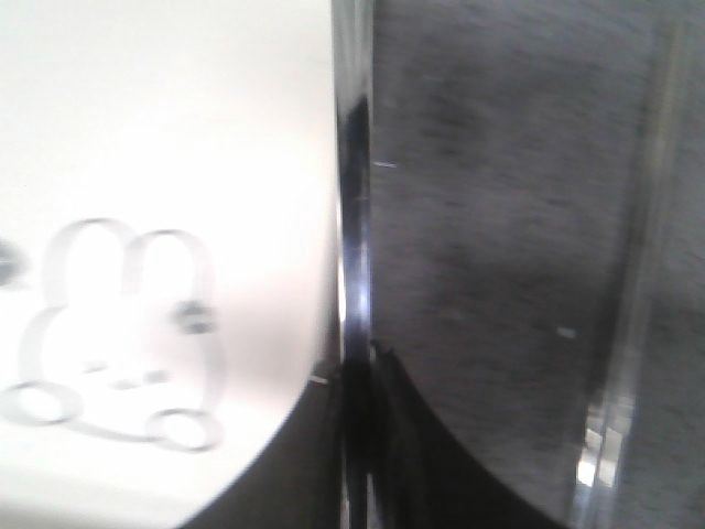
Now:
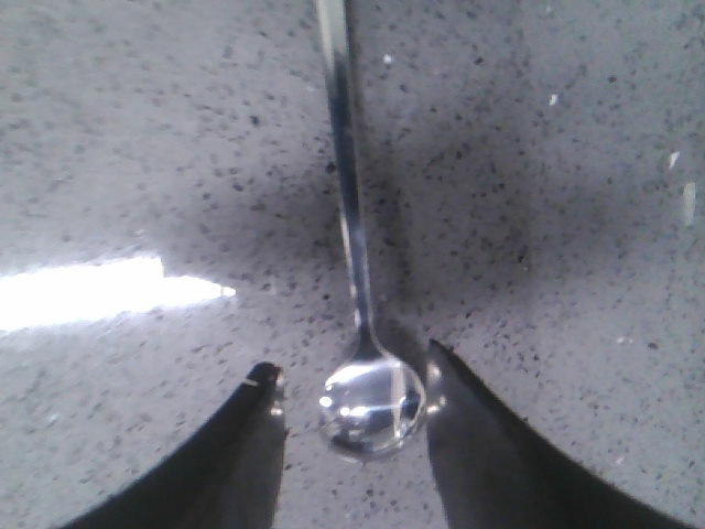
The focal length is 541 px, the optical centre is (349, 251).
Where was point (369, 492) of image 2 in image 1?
out of view
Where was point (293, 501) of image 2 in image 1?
out of view
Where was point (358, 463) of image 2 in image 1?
out of view
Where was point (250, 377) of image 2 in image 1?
on the gripper
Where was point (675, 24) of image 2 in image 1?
out of view
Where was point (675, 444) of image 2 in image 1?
out of view
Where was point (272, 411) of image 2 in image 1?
on the gripper
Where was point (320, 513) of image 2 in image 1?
out of view
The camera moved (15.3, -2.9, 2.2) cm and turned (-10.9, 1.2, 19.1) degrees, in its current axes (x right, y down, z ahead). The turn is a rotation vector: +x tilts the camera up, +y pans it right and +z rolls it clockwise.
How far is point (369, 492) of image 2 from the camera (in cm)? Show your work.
Match in image 1: out of view, so can't triangulate
Depth by eye ≈ 19.5 cm
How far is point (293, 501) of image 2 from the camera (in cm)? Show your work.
Match in image 1: out of view, so can't triangulate
Depth by eye ≈ 19.2 cm
